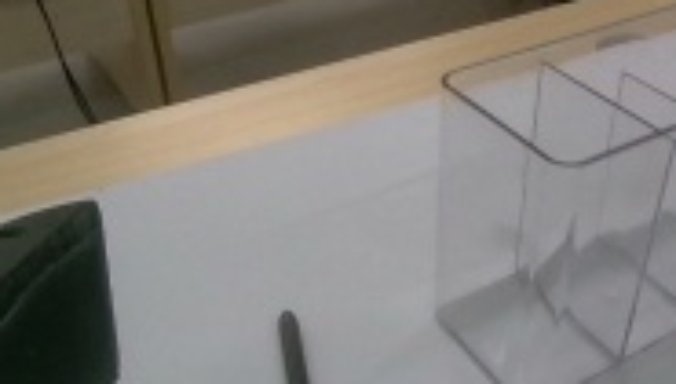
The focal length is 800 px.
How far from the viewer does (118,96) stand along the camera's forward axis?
173.0 centimetres

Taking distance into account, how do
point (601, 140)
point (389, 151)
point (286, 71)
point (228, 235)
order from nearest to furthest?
point (601, 140) → point (228, 235) → point (389, 151) → point (286, 71)

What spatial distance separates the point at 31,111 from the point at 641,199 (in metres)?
1.612

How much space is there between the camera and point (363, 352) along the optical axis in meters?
0.290

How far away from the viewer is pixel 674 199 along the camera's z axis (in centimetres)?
23.5

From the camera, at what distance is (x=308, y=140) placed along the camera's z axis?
0.406m

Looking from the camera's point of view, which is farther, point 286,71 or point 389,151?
point 286,71

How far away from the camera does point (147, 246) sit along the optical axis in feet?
1.128

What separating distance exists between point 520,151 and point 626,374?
0.109 m

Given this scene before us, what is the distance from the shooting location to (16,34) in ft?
4.531

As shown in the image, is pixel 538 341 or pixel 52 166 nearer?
pixel 538 341

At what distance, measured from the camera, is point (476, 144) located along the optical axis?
235mm

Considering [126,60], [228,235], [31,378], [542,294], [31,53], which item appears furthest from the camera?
[126,60]

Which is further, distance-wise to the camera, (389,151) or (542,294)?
(389,151)

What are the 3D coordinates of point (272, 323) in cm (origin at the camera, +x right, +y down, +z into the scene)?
(-2.4, 5.0, 30.5)

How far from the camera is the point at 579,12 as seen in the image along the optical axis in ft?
1.883

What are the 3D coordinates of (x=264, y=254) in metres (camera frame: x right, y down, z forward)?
(-0.030, 0.026, 0.337)

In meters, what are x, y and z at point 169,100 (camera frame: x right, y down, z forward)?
(-0.331, -0.183, 1.607)

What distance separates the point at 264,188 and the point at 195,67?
55.05 inches

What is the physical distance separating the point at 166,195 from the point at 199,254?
0.047 meters

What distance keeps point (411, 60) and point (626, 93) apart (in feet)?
0.807

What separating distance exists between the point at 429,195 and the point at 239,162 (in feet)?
0.313

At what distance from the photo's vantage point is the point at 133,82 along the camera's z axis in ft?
5.335
